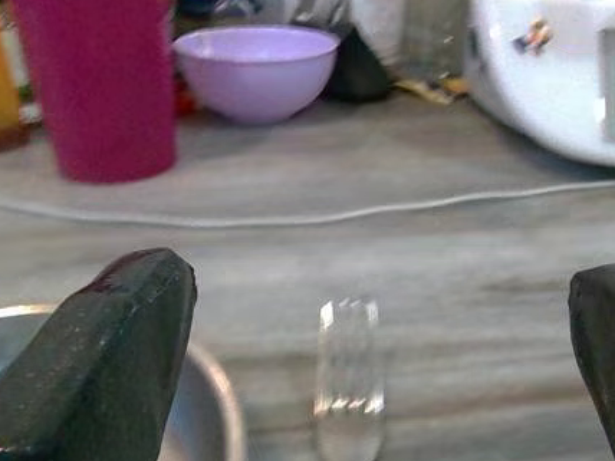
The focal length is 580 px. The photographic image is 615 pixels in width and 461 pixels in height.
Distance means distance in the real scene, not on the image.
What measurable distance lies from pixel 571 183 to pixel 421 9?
11.26 inches

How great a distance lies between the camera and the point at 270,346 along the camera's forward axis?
0.827ft

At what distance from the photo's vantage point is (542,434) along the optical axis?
0.208 metres

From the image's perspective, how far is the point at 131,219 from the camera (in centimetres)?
36.3

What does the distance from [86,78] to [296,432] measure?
0.273 metres

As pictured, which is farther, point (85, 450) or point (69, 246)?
point (69, 246)

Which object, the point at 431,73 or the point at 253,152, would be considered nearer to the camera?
the point at 253,152

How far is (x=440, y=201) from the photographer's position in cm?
37.3

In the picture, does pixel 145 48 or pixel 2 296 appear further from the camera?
pixel 145 48

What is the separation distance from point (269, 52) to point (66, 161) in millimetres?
223

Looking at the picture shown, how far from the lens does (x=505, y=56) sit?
0.409m

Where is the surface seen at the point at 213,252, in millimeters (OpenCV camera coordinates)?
(-52, 12, 326)

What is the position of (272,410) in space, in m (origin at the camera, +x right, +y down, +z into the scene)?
(-0.013, 0.068, 0.220)

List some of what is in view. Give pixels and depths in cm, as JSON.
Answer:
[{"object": "fork", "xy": [348, 397], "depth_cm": 22.4}, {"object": "steel bowl", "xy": [190, 453], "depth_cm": 18.2}]

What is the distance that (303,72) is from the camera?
0.478 metres

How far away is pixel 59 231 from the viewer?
0.352 meters

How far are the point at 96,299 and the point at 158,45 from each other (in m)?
0.349

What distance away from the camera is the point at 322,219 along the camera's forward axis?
356 mm
